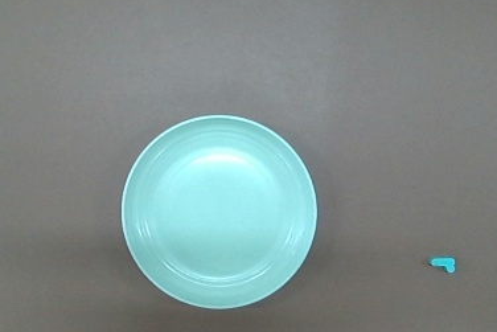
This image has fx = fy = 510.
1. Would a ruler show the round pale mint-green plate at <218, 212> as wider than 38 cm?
Nope
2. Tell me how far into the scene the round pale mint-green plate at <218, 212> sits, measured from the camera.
Roughly 21.2 in
